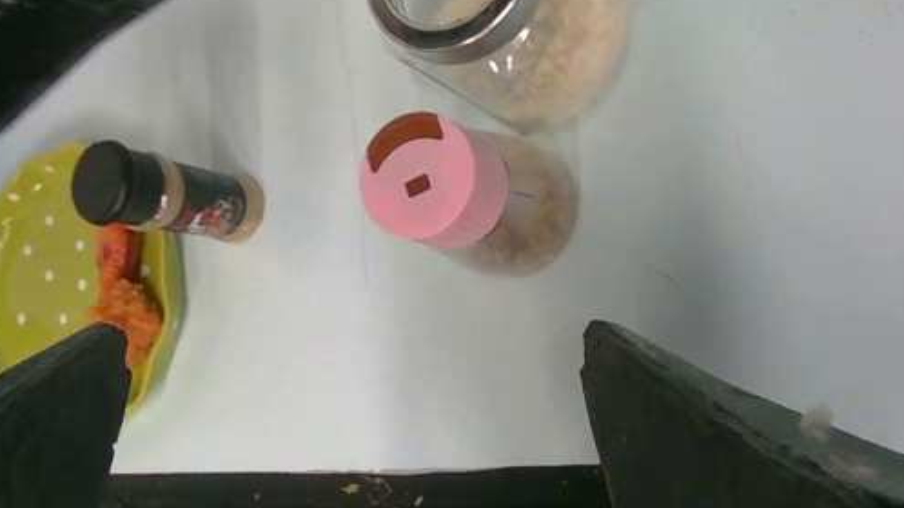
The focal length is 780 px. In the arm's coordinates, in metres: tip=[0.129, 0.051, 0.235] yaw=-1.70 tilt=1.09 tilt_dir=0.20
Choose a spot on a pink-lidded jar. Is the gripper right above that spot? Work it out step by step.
Pink-lidded jar: at (434, 176)
Where the gripper would land: (628, 341)
Gap right in the image ≈ -0.041 m
Gap up in the image ≈ 0.058 m
Image right, in the arm's axes = (cos(yaw), sin(yaw)) = (cos(-1.70), sin(-1.70)) = (-0.129, -0.992)
Image up, in the arm's axes = (-sin(yaw), cos(yaw)) = (0.992, -0.129)
Move = gap right · image right + gap up · image up = -0.041 · (-0.129, -0.992) + 0.058 · (0.992, -0.129) = (0.063, 0.033) m
Target = tip + move = (0.129, 0.051) + (0.063, 0.033) = (0.192, 0.084) m
Length of the move = √(0.063² + 0.033²) = 0.071 m
Lined up (within 0.02 m)? 0.071 ≥ 0.02, so no
